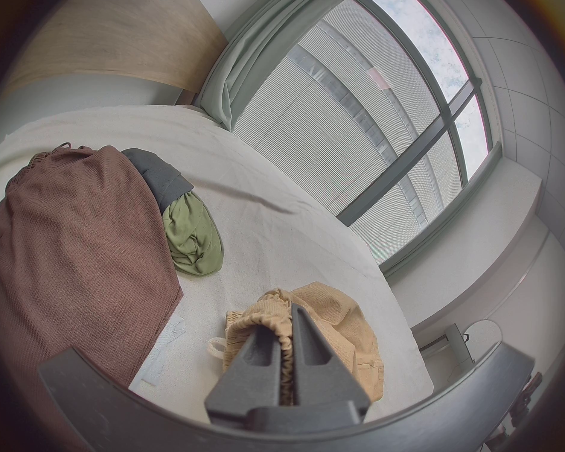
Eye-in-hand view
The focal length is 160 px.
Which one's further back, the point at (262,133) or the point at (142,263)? the point at (262,133)
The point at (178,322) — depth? approximately 0.141 m
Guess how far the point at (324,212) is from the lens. approximately 1.117 m
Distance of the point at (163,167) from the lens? approximately 0.219 m
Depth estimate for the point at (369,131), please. approximately 1.058 m
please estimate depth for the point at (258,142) approximately 1.049 m
